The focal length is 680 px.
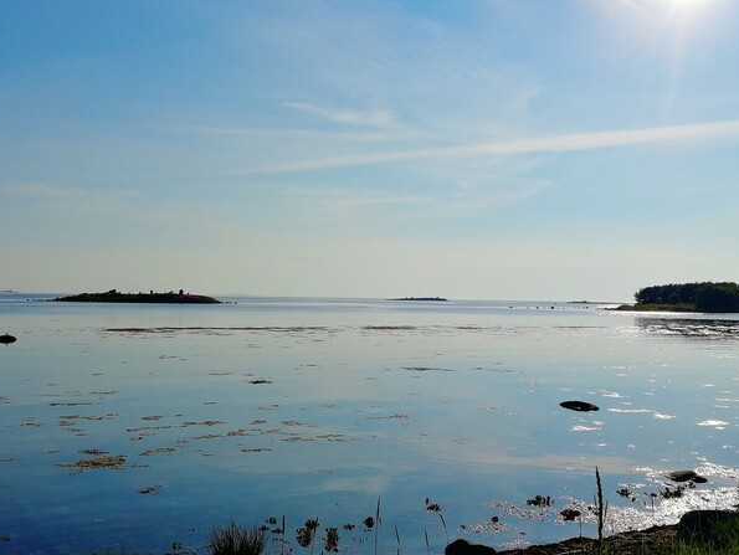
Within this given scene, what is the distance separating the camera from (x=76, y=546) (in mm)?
13583

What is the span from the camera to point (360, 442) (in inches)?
972

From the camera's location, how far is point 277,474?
19.9 metres

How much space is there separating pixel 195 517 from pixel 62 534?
2945 mm

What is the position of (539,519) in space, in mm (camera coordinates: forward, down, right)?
(16344, 5907, 4116)

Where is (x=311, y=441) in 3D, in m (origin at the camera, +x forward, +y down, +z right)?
(24.60, 6.09, -2.17)

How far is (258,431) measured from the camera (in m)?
26.0

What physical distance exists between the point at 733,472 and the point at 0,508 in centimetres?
2114

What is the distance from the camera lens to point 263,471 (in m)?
20.3

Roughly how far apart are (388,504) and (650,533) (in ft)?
20.3

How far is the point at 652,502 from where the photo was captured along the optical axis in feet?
59.1

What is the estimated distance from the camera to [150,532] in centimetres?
1469

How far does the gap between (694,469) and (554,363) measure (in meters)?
34.2

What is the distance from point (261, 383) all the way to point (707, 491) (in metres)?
25.9

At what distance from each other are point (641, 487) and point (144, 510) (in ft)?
45.0

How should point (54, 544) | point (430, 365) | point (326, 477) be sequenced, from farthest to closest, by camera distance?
point (430, 365) > point (326, 477) > point (54, 544)

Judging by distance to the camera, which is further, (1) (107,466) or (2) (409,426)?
(2) (409,426)

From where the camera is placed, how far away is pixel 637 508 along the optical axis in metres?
17.5

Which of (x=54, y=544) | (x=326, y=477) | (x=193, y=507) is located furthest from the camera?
(x=326, y=477)

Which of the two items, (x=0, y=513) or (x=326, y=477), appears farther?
(x=326, y=477)

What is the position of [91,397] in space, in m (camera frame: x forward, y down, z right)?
(33.06, 6.08, -13.95)

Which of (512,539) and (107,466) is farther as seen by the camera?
(107,466)

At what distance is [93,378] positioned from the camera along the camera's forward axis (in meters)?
40.2
